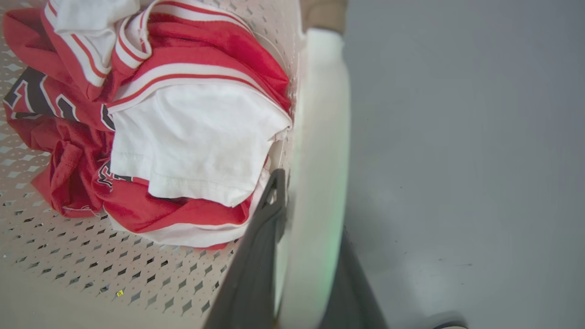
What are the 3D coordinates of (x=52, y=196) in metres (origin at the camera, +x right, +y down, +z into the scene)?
(-0.228, 0.034, 0.206)

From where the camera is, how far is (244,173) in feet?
0.645

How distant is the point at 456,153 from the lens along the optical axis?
0.222m

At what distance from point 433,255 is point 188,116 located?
0.285 metres

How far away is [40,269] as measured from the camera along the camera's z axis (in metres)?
0.176

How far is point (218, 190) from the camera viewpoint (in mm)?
197

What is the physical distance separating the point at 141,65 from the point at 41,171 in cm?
17.9

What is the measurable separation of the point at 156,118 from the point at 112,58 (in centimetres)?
5.4

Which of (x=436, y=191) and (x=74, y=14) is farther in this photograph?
(x=436, y=191)

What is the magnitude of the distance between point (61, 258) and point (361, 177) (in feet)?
0.953

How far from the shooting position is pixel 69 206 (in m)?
0.217

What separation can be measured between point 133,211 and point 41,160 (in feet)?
0.436

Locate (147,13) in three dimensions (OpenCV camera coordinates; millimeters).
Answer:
(-104, -109, 161)

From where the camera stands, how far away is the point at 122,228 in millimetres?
221

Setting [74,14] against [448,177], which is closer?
[74,14]

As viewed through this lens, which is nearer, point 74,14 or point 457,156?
point 74,14

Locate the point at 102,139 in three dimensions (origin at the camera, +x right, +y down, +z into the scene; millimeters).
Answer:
(-186, -22, 219)

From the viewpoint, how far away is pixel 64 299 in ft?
0.539

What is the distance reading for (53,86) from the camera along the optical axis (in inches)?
7.47

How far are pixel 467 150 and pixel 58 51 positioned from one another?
0.373 metres

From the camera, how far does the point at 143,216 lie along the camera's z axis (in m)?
0.203
